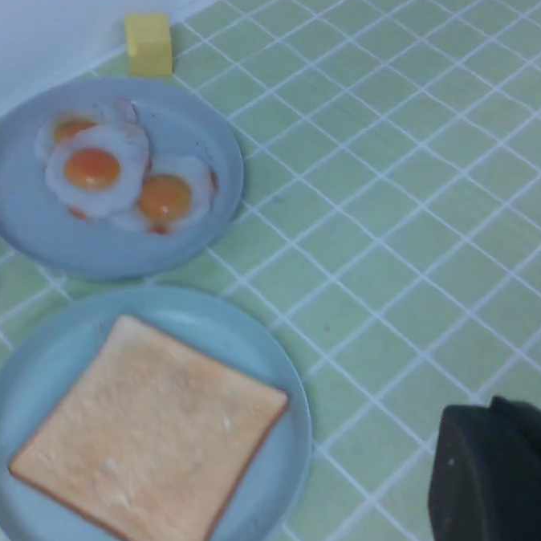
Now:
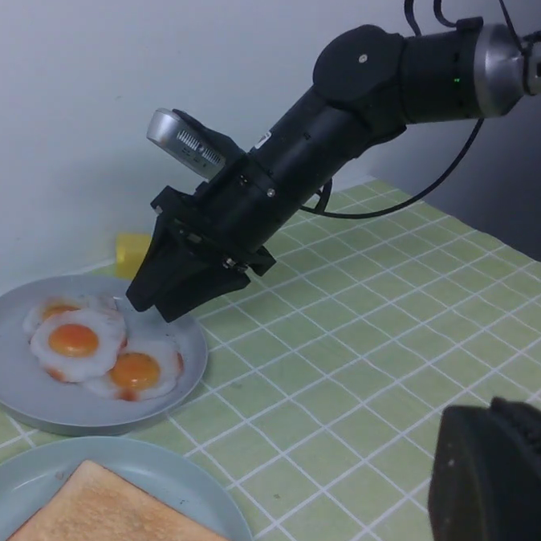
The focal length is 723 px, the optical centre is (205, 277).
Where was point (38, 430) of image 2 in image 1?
[68, 278]
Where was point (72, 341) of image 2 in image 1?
[90, 170]
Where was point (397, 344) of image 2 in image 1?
[463, 122]
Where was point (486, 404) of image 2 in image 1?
out of view
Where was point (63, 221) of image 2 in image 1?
[58, 14]
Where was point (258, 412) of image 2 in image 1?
[303, 230]
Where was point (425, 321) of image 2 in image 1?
[497, 85]
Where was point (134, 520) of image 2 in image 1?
[177, 380]
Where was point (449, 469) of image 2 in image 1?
on the gripper
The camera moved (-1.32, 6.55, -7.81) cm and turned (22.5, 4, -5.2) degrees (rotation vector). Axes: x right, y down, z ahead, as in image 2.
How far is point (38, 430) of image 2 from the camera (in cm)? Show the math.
Same point in image 1: (68, 278)
Lens distortion: small
With the camera's turn undone = (68, 278) rotated by (-22.5, -4, 5.2) degrees = (-12, 563)
Shift in y = 563 - 430 = 133 px
Pixels from centre = 563 - 277 = 286 px
Depth = (focal length * move down - pixels from centre * move ahead) / shift = (723 * 6.55 - 286 * (-7.81)) / 133 = (4735.65 - (-2233.66)) / 133 = 6969.31 / 133 = 52.4 cm
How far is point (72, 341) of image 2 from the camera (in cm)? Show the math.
Same point in image 1: (90, 170)
Lens distortion: small
With the camera's turn undone = (90, 170) rotated by (-22.5, -4, 5.2) degrees = (32, 446)
Shift in y = 446 - 341 = 105 px
Pixels from centre = 446 - 277 = 169 px
Depth = (focal length * move down - pixels from centre * move ahead) / shift = (723 * 6.55 - 169 * (-7.81)) / 105 = (4735.65 - (-1319.89)) / 105 = 6055.54 / 105 = 57.7 cm
